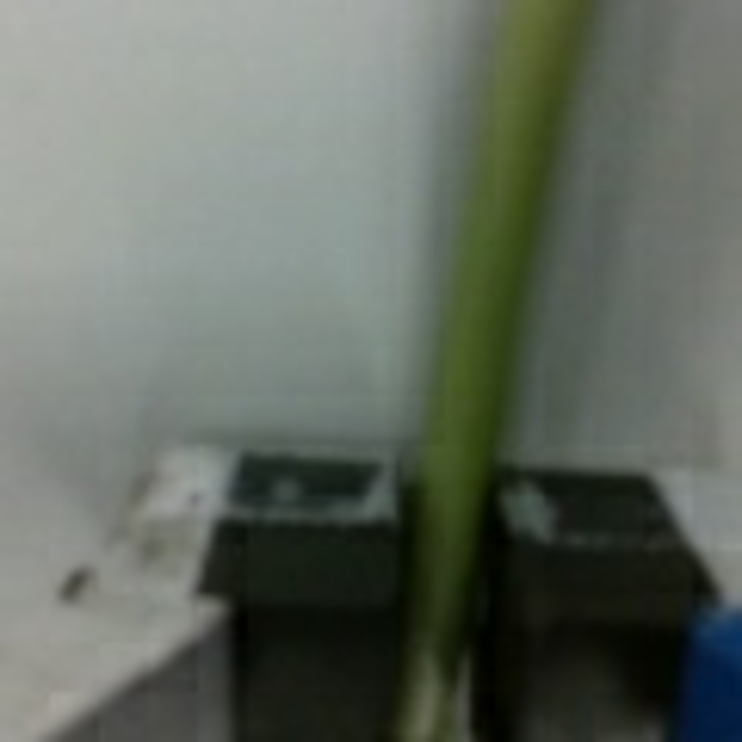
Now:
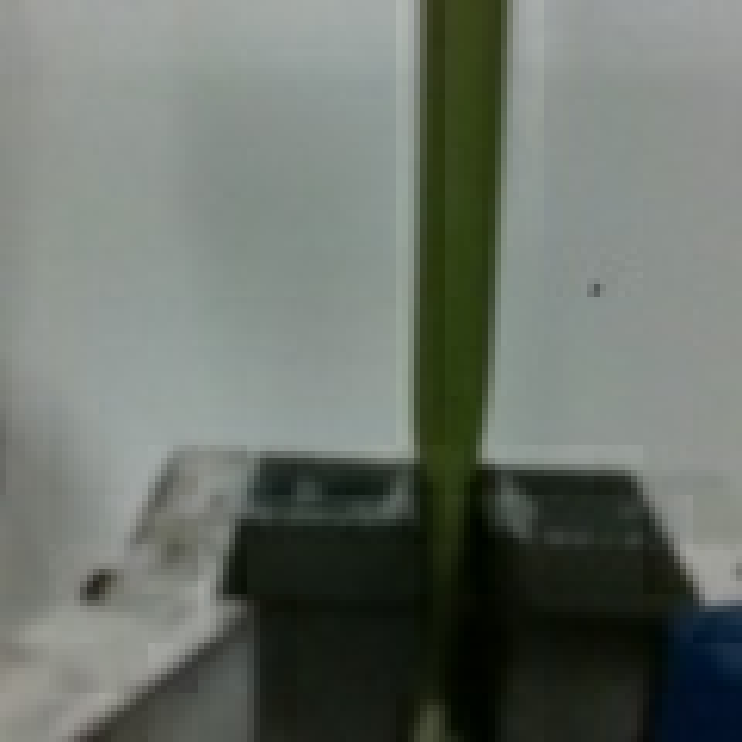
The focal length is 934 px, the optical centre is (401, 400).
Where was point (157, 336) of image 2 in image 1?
out of view
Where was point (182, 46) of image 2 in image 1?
out of view
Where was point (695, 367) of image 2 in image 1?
out of view
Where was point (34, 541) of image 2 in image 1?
out of view
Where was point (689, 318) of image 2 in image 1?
out of view
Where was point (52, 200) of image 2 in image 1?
out of view
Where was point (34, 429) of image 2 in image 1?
out of view
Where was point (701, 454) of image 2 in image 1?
out of view
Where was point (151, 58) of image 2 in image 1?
out of view
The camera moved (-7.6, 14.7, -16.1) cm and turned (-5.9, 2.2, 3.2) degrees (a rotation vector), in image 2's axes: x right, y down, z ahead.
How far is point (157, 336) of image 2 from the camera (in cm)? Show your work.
Match in image 1: out of view, so can't triangulate
Estimated depth ≈ 27.1 cm
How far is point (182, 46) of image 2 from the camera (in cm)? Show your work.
Match in image 1: out of view, so can't triangulate
Estimated depth ≈ 23.9 cm
